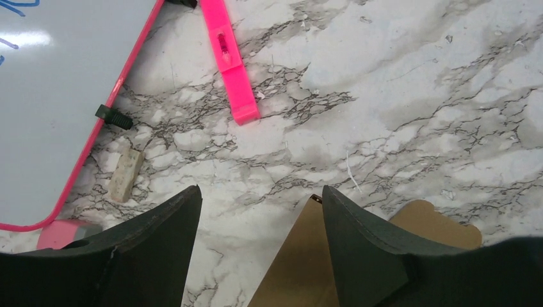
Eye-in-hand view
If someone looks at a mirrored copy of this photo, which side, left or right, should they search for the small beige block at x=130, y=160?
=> right
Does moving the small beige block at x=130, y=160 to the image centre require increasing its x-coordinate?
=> yes
